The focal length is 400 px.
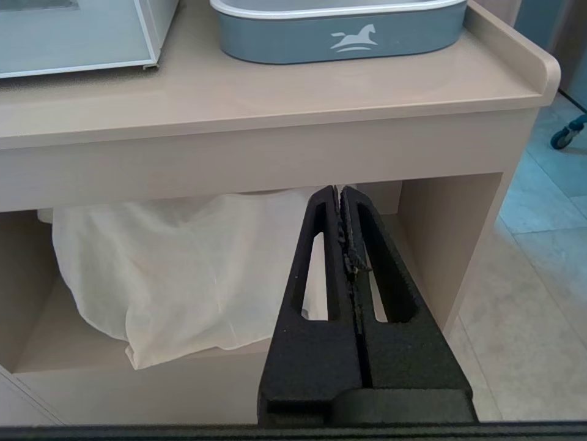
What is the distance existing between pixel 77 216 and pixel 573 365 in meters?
1.285

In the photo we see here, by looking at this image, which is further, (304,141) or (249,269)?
(249,269)

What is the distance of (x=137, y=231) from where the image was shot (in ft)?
2.089

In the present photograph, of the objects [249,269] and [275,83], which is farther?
[249,269]

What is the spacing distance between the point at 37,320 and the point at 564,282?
148.5cm

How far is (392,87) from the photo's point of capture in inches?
16.87

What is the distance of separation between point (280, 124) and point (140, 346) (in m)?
0.528

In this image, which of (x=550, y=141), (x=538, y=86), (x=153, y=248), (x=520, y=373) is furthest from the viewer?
(x=550, y=141)

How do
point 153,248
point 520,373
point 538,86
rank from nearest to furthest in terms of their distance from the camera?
point 538,86 → point 153,248 → point 520,373

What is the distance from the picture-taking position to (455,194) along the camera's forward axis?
2.045 ft

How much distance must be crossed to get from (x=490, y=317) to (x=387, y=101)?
1026 millimetres

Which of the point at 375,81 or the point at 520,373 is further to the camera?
the point at 520,373

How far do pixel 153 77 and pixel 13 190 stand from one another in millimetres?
202

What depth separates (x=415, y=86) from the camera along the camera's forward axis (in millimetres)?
425

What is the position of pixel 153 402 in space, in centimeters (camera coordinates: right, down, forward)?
(-30.1, 39.0, 85.3)

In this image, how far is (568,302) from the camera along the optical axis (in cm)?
121.3

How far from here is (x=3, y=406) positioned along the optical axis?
0.822 m

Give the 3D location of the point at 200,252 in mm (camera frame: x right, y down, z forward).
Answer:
(-154, 52, 661)

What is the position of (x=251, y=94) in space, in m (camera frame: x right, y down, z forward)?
(-0.046, -0.138, 0.434)

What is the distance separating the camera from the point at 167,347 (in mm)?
730

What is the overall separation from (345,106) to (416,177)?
0.137m

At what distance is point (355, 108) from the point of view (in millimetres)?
398

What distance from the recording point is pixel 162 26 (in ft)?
1.647
